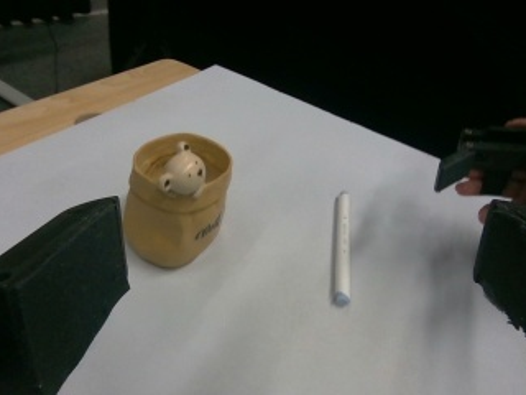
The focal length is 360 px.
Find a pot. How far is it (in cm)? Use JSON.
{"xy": [175, 201], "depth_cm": 24.2}
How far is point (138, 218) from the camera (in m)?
0.261
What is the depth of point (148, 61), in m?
1.464
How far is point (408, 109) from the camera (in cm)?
106.3
